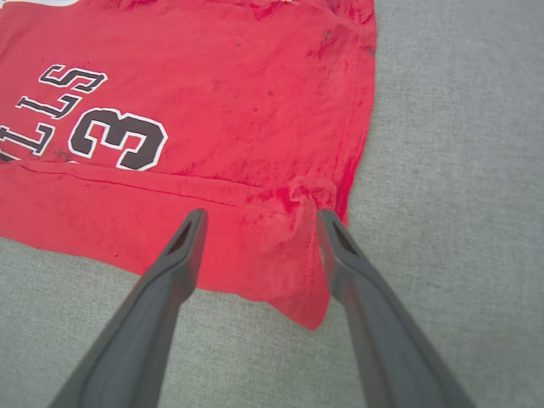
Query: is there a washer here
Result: no
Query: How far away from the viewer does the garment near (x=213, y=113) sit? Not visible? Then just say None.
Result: roughly 20.7 centimeters
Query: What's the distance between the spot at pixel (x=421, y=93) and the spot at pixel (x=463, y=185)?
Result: roughly 7.3 centimeters
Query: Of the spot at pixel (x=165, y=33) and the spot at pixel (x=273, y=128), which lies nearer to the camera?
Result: the spot at pixel (x=273, y=128)
